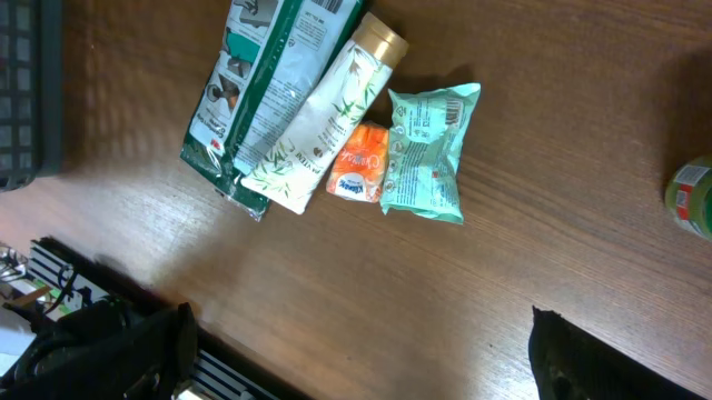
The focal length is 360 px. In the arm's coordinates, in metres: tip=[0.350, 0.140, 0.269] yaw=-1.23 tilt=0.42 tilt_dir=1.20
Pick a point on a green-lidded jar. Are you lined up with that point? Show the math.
Green-lidded jar: pixel (688, 193)
Spot straight below the gripper: (442, 198)
Error right in the picture ≈ 0.176 m
Error up in the picture ≈ 0.014 m
Picture right, in the arm's axes = (cos(yaw), sin(yaw)) = (cos(-1.23), sin(-1.23)) = (0.334, -0.942)
Picture up, in the arm's axes = (-sin(yaw), cos(yaw)) = (0.942, 0.334)
Move = error right · picture right + error up · picture up = 0.176 · (0.334, -0.942) + 0.014 · (0.942, 0.334) = (0.072, -0.161) m
Goal = tip + move = (0.350, 0.140) + (0.072, -0.161) = (0.422, -0.021) m
Length of the move = √(0.072² + (-0.161)²) = 0.176 m
Lined up (within 0.02 m)? 0.176 ≥ 0.02, so no
